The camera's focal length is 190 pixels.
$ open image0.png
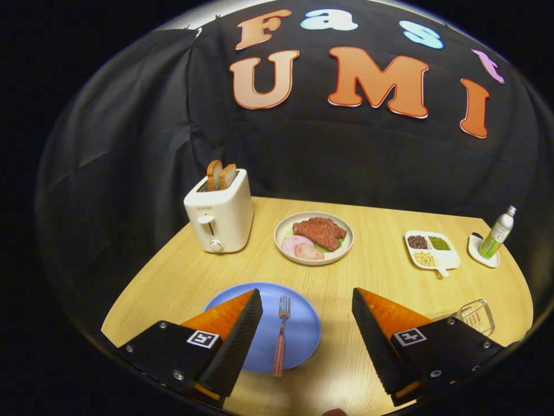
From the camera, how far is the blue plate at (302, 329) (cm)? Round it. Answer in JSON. {"estimate_cm": 25}
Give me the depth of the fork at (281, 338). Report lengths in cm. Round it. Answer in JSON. {"estimate_cm": 24}
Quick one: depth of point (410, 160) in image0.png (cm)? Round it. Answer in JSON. {"estimate_cm": 56}
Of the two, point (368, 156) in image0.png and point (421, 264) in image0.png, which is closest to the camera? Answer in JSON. {"estimate": "point (421, 264) in image0.png"}
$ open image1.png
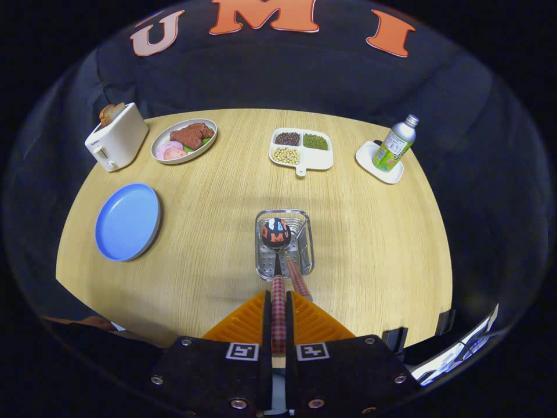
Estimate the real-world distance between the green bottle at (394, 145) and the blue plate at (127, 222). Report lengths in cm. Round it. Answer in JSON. {"estimate_cm": 65}
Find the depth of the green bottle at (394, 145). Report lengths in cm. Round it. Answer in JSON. {"estimate_cm": 35}
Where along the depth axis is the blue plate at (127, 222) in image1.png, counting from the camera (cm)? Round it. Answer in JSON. {"estimate_cm": 34}
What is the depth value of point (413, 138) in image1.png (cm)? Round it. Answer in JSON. {"estimate_cm": 32}
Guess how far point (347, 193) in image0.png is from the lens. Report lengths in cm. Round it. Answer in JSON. {"estimate_cm": 74}
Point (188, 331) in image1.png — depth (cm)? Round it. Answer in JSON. {"estimate_cm": 25}
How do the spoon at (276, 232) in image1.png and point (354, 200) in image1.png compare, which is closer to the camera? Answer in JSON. {"estimate": "spoon at (276, 232) in image1.png"}
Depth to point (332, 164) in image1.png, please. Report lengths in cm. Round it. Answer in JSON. {"estimate_cm": 43}
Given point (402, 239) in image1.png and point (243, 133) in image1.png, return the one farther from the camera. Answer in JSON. {"estimate": "point (243, 133) in image1.png"}
